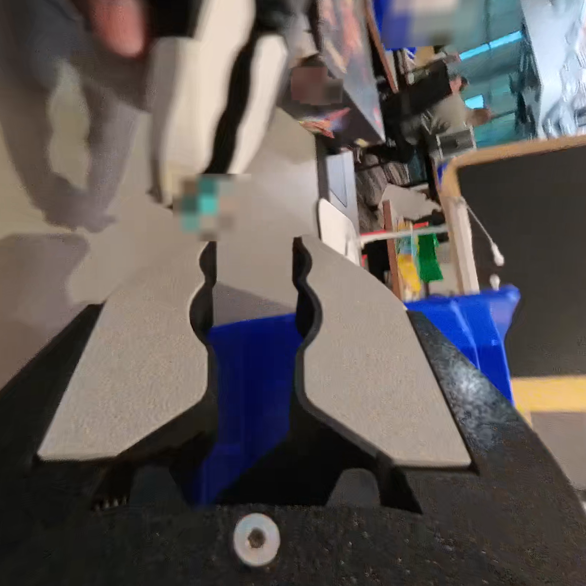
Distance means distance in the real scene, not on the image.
Distance from the point at (521, 380) to the point at (444, 474)?
Answer:
522 mm
Let me check the distance from the point at (147, 431) to the point at (443, 114).
Answer:
4264 mm
Report the depth value at the point at (139, 140).
Answer:
230 mm
Please tell me the depth of the point at (521, 380) as seen from the camera.
Answer:
519 mm
From the point at (411, 114), how far is the point at (248, 404)?
Answer:
3821 mm
